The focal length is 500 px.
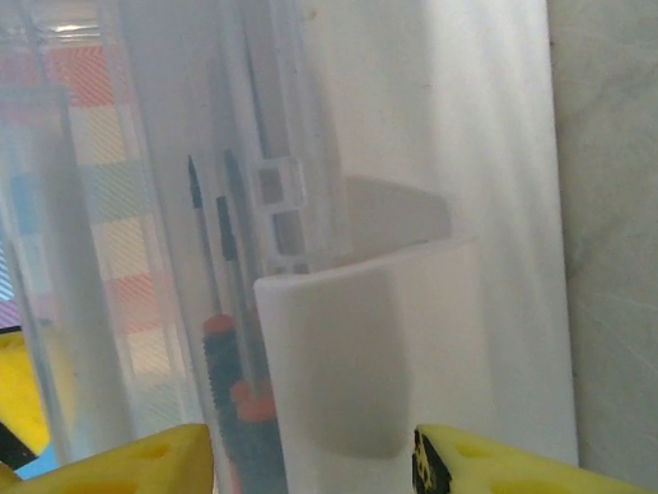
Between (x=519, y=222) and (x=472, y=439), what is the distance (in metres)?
0.07

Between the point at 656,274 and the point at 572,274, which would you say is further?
the point at 572,274

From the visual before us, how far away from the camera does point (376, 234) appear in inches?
4.47

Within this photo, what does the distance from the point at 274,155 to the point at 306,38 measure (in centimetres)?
2.5

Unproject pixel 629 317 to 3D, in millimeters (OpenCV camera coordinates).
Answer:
(70, 17, 119)

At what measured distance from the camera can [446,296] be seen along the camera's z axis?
0.11 metres

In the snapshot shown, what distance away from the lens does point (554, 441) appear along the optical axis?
13.7 cm

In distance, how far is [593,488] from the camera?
66mm

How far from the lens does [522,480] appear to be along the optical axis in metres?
0.07

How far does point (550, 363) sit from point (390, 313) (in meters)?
0.06

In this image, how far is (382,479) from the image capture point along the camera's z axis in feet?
0.34

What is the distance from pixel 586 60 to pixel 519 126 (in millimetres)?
20

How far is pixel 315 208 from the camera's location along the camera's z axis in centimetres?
10.8

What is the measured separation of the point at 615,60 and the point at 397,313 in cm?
7.3

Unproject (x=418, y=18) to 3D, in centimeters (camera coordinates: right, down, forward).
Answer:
(2.0, -5.2, 11.6)

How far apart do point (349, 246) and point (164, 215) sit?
0.05 m

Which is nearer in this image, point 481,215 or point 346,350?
point 346,350

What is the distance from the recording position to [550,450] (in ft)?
0.45

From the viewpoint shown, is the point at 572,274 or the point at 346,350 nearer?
the point at 346,350

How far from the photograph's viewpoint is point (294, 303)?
95 mm

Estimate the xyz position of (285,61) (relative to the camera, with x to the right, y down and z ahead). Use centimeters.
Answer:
(-0.9, -3.9, 10.7)
